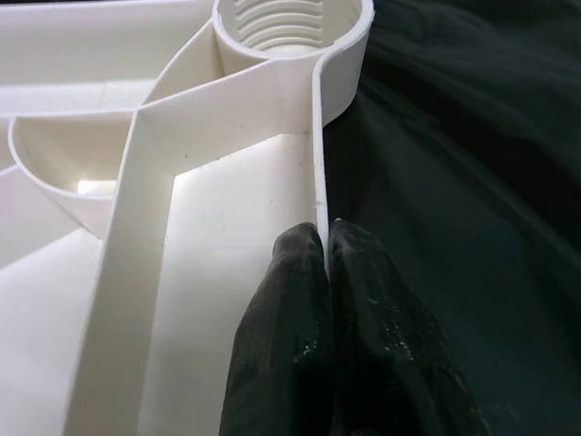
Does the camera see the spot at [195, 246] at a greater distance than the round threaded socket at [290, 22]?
no

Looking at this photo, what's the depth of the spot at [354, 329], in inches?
2.5in

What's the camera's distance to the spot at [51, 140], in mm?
154mm

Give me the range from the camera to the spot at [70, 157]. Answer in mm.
160mm

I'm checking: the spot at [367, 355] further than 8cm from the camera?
no

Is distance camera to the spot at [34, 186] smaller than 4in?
no

